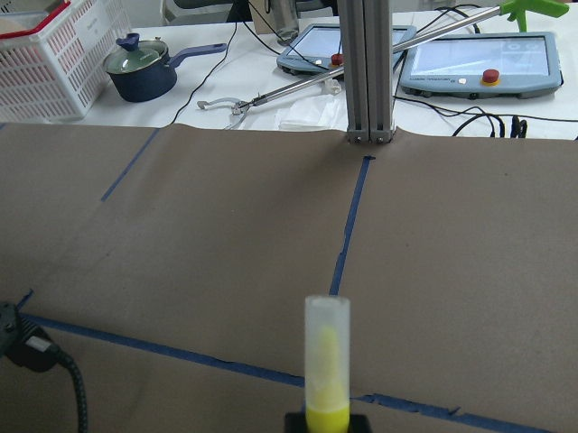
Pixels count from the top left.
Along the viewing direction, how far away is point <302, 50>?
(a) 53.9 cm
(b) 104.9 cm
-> (b)
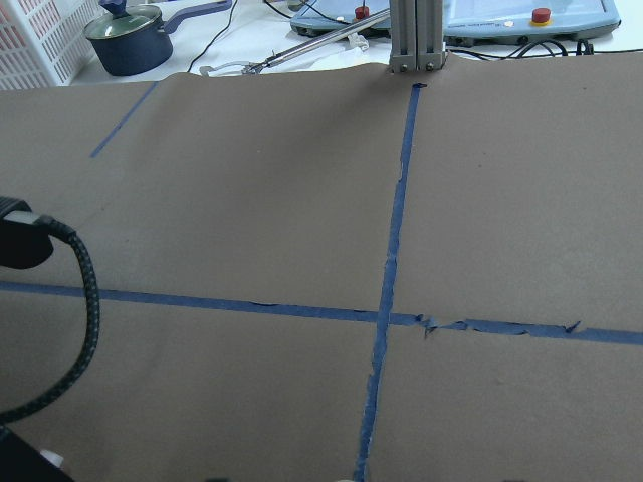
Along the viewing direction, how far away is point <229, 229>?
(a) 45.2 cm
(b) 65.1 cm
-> (a)
